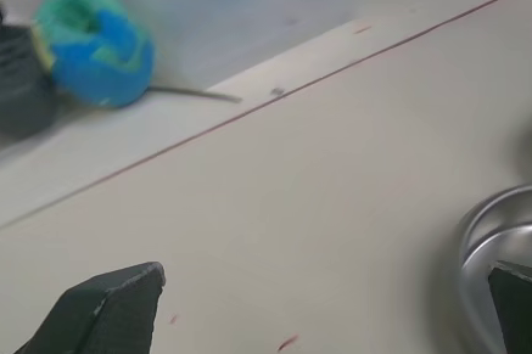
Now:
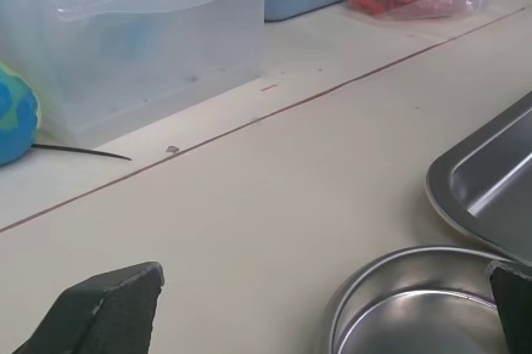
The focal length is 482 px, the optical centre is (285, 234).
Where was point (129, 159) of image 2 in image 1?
[239, 101]
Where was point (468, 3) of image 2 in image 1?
out of view
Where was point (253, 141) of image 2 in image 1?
[354, 83]
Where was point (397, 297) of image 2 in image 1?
[513, 231]
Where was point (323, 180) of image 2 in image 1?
[427, 121]
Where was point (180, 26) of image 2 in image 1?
out of view
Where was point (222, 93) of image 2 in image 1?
[317, 35]
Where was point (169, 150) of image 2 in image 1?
[275, 91]
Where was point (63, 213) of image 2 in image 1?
[186, 150]
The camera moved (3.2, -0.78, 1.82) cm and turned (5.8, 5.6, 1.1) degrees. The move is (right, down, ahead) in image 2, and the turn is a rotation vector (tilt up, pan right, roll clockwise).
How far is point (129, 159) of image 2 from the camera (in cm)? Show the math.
Same point in image 1: (239, 101)
Lens distortion: small
Without the rotation = (239, 101) rotated by (-5.8, -5.6, -1.1) degrees = (190, 152)
Parallax in x = 190 - 129 = 61 px
Pixels from centre = 190 - 285 = -95 px
Depth = (focal length × move right - pixels from centre × move ahead) / parallax = (482 × 3.2 - (-95) × 1.82) / 61 = (1542.4 - (-172.9)) / 61 = 1715.3 / 61 = 28.1 cm
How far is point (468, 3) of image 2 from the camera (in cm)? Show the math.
Same point in image 1: out of view, so can't triangulate
Depth ≈ 49.6 cm
